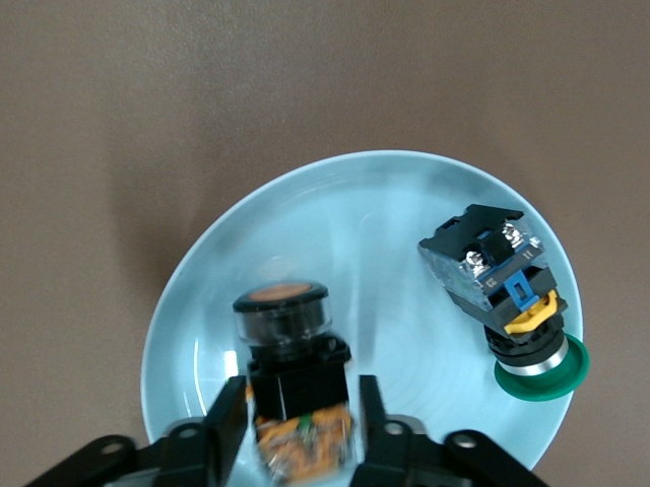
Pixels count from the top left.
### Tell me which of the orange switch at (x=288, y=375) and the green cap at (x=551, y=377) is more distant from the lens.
The green cap

